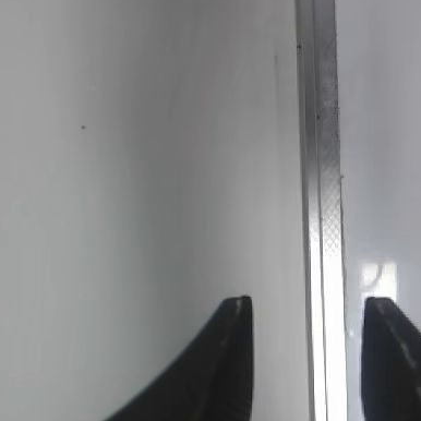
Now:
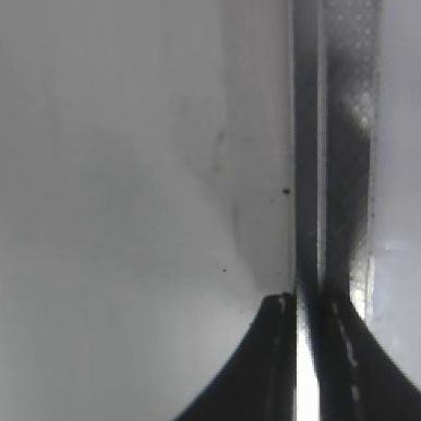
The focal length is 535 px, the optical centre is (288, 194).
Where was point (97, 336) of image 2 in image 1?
[200, 126]
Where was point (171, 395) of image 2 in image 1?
[235, 163]
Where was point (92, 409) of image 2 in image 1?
[193, 171]
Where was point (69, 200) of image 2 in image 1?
[194, 50]
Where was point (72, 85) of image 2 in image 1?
out of view
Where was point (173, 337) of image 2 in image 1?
[238, 126]
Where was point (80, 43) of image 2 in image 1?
out of view
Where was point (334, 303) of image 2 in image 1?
on the gripper
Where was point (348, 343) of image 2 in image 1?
on the gripper
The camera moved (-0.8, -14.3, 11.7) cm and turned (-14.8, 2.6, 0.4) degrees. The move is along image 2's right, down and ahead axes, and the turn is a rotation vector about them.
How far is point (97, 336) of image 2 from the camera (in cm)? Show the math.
Same point in image 1: (200, 126)
Lens distortion: small
Corrected for the turn = (200, 126) rotated by (14.8, -2.6, -0.4) degrees = (167, -23)
Shift in y = -23 - 336 = -359 px
Pixels from centre = -23 - 194 = -217 px
Depth = (focal length × move down - pixels from centre × move ahead) / shift = (535 × (-14.3) - (-217) × 11.7) / (-359) = (-7650.5 - (-2538.9)) / (-359) = -5111.6 / (-359) = 14.2 cm
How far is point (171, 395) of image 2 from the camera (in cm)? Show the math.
Same point in image 1: (235, 163)
Lens distortion: small
Corrected for the turn = (235, 163) rotated by (14.8, -2.6, -0.4) degrees = (206, 19)
Shift in y = 19 - 395 = -376 px
Pixels from centre = 19 - 194 = -175 px
Depth = (focal length × move down - pixels from centre × move ahead) / shift = (535 × (-14.3) - (-175) × 11.7) / (-376) = (-7650.5 - (-2047.5)) / (-376) = -5603 / (-376) = 14.9 cm
